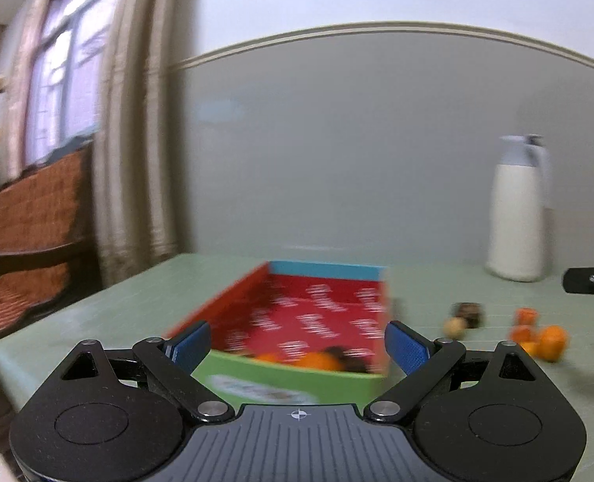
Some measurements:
In the depth comparison of the red-lined box located at column 299, row 328 and the surface at column 423, row 67, the closer one is the red-lined box located at column 299, row 328.
The distance from the camera to the surface at column 407, row 101 comes out to 552 millimetres.
The distance of the surface at column 446, row 64 from the red-lined box located at column 299, row 328 is about 622 millimetres.
The surface at column 446, row 64 appears at a camera distance of 504 millimetres.
From the camera's viewpoint, the closer of the surface at column 324, row 342 and the surface at column 384, row 31 is the surface at column 324, row 342.
The surface at column 135, row 447 is at a depth of 41 millimetres.
The surface at column 496, row 252 appears at a camera distance of 460 millimetres.
